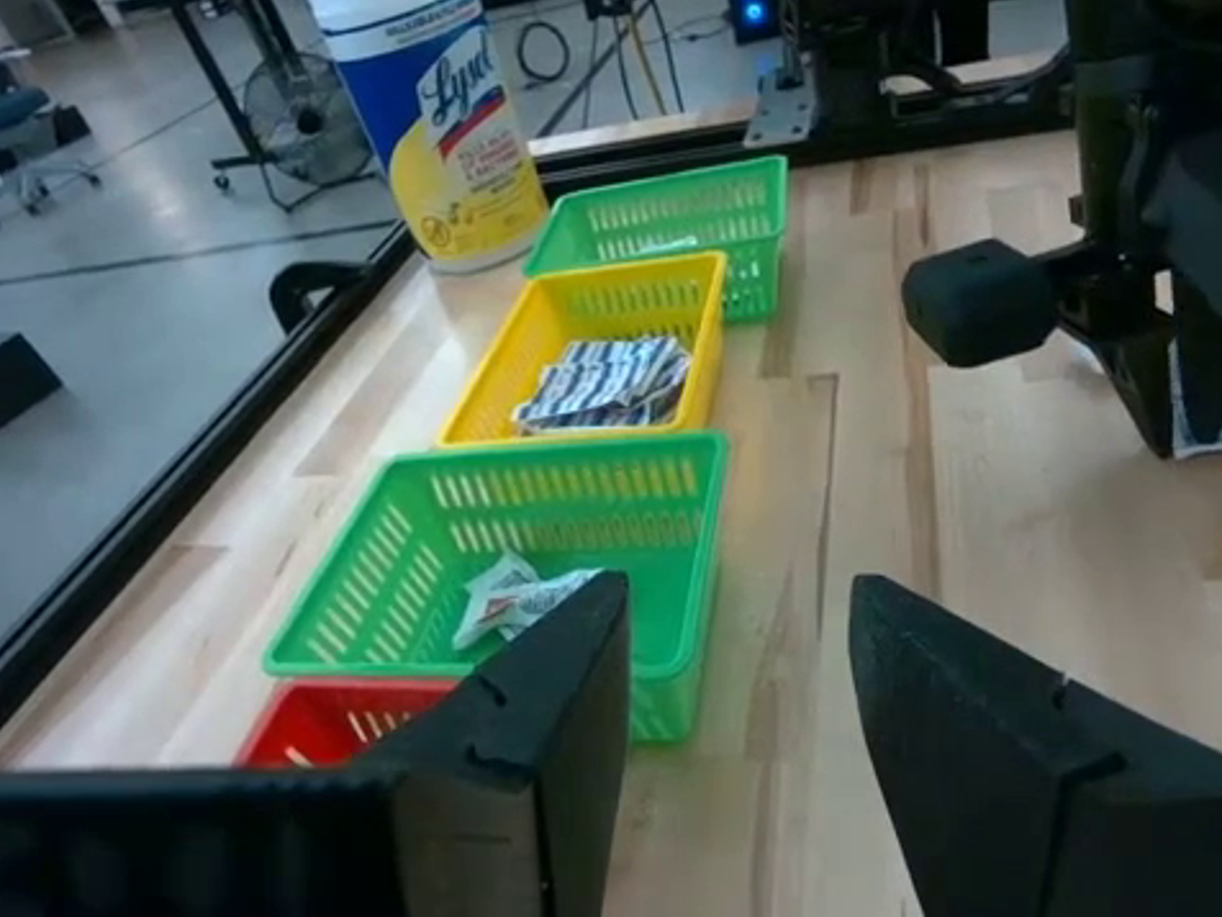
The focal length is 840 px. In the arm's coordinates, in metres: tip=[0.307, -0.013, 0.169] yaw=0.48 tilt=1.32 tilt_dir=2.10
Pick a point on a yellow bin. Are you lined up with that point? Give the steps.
Yellow bin: pixel (640, 299)
Going straight down, the gripper lands: below the image
Error right in the image ≈ -0.047 m
Error up in the image ≈ 0.355 m
Image right, in the arm's axes = (cos(yaw), sin(yaw)) = (cos(0.48), sin(0.48)) = (0.887, 0.462)
Image up, in the arm's axes = (-sin(yaw), cos(yaw)) = (-0.462, 0.887)
Move = error right × image right + error up × image up = -0.047 × (0.887, 0.462) + 0.355 × (-0.462, 0.887) = (-0.206, 0.293) m
Target = tip + move = (0.307, -0.013) + (-0.206, 0.293) = (0.101, 0.280) m
Distance to move = √((-0.206)² + 0.293²) = 0.358 m
Lined up (within 0.02 m)? 0.358 ≥ 0.02, so no
